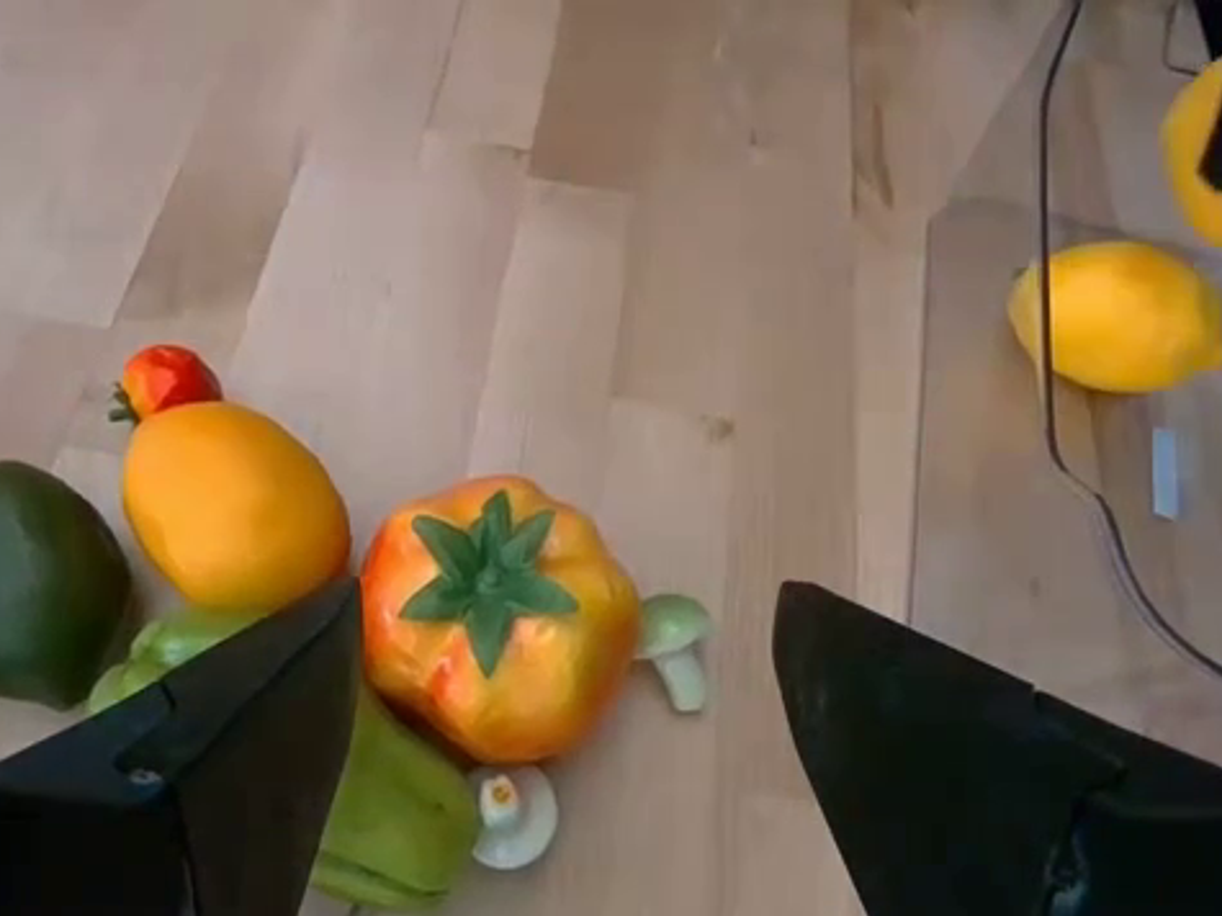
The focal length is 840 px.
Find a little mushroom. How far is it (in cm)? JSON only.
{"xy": [675, 616], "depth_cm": 25.6}
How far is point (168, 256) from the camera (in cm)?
32.6
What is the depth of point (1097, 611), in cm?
29.5
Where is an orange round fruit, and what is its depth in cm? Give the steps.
Pixel: (232, 503)
Edge pixels: (147, 550), (315, 456)
Apparent span = sqrt((315 - 147)^2 + (550 - 456)^2) = 193 px
True span ≈ 5.4 cm
Depth = focal length * true span / apparent span = 840 * 5.4 / 193 = 23.5 cm
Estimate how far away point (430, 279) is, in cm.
33.1
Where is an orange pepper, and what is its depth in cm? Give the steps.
Pixel: (497, 587)
Edge pixels: (378, 531), (614, 696)
Apparent span = sqrt((614 - 378)^2 + (696 - 531)^2) = 288 px
True span ≈ 7.9 cm
Depth = focal length * true span / apparent span = 840 * 7.9 / 288 = 23.0 cm
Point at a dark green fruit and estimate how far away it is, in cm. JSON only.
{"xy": [21, 582], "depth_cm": 22.7}
